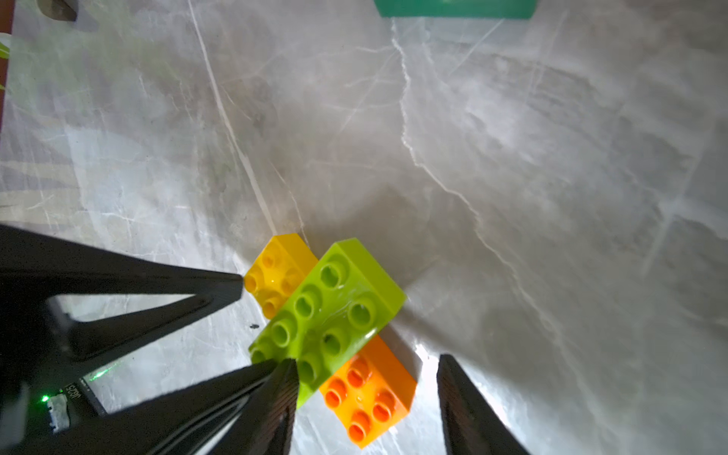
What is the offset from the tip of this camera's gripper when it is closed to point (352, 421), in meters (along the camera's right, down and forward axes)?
(-0.005, 0.028, 0.016)

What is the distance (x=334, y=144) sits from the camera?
0.436 ft

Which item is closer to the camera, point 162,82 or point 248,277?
point 248,277

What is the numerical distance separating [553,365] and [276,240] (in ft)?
0.422

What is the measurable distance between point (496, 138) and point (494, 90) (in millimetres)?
18

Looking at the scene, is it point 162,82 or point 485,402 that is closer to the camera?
point 485,402

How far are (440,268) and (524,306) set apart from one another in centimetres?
3.5

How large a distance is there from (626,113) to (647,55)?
0.060ft

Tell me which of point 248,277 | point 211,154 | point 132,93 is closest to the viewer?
point 248,277

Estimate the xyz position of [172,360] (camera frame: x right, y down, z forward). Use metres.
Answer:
(-0.145, 0.095, 0.195)

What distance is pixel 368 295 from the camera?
0.089 metres

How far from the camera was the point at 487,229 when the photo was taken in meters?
0.108

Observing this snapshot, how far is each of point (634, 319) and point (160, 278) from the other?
0.578ft

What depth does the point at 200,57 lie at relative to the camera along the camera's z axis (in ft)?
0.548

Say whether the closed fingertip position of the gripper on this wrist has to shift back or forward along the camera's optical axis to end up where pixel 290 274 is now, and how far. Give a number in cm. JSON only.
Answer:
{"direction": "forward", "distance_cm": 2.8}

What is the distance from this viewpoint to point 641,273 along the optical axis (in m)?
0.090

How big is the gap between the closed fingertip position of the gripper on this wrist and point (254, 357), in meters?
0.046

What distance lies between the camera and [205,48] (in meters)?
0.165

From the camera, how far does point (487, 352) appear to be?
11.1cm

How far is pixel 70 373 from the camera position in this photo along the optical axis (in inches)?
3.97

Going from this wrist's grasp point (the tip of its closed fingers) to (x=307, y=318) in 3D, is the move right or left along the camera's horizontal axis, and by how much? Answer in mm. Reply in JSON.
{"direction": "left", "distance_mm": 21}

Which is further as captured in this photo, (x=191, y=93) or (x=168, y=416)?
(x=191, y=93)

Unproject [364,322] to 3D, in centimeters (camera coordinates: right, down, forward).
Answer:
(0.1, 3.1, 8.8)

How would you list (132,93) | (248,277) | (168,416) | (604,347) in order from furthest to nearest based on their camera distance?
(132,93) → (248,277) → (604,347) → (168,416)

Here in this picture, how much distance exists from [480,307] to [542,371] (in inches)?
1.25

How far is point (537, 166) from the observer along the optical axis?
0.100 meters

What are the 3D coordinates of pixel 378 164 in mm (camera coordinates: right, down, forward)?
(8, -28, 125)
